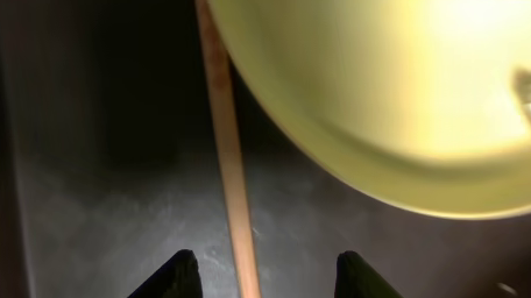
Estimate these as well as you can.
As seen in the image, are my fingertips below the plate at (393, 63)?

Yes.

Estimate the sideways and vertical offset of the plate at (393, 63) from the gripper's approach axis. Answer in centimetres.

The alignment correction needed for the plate at (393, 63) in gripper coordinates is 4.5 centimeters right and 3.9 centimeters up.

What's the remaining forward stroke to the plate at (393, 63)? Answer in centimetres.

The approach depth from the fingertips to the plate is about 5.6 centimeters.

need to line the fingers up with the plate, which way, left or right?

Aligning the TCP with the plate requires a shift to the right.

